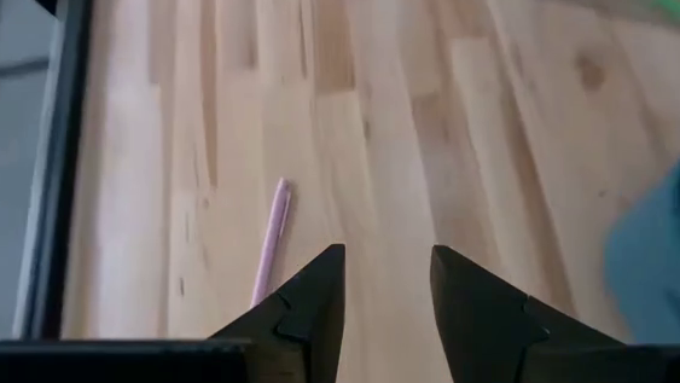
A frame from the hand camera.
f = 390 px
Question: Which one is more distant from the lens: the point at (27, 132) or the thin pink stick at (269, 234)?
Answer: the point at (27, 132)

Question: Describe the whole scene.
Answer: The camera looks down at a light wooden surface made of joined planks, with two dark gripper fingers at the bottom. A thin pinkish-purple stick lies on the wood. A black edge runs down the left side, and part of a blurry blue object shows on the right.

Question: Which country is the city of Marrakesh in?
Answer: Morocco

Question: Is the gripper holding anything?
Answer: No, nothing visible

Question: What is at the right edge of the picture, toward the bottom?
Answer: Part of a blurry blue object

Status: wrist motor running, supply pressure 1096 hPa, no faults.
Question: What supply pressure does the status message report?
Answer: The reported supply pressure is 1096 hPa.

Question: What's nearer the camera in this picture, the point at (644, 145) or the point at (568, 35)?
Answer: the point at (644, 145)

